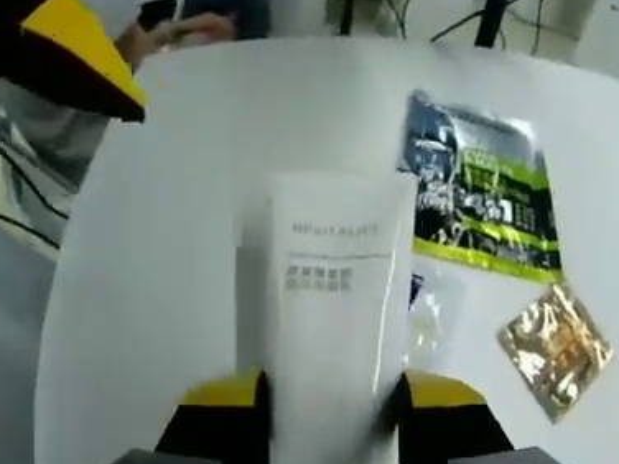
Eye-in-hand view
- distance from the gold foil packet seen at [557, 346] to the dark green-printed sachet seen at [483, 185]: 11.9 cm
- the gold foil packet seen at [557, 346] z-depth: 15.2 cm
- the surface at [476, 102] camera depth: 27.7 cm
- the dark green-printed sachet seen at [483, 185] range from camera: 21.6 cm
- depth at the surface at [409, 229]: 12.9 cm
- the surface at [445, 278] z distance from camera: 18.0 cm
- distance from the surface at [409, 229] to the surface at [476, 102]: 22.1 cm
